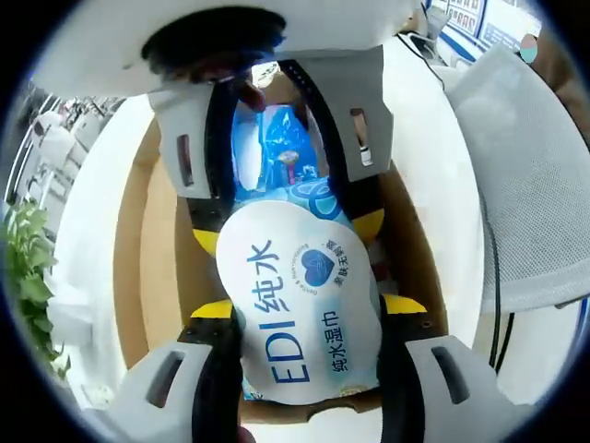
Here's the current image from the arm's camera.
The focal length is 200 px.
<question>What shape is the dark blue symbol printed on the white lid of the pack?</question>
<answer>A heart inside a circle</answer>
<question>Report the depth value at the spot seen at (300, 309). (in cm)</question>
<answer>~7.9 cm</answer>
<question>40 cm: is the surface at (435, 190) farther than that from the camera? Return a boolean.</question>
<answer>False</answer>
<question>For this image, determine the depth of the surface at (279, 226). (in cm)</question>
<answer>~9.4 cm</answer>
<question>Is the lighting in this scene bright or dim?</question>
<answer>Bright</answer>
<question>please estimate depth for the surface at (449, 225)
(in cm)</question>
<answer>~18.6 cm</answer>
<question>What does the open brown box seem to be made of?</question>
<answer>It seems to be made of cardboard.</answer>
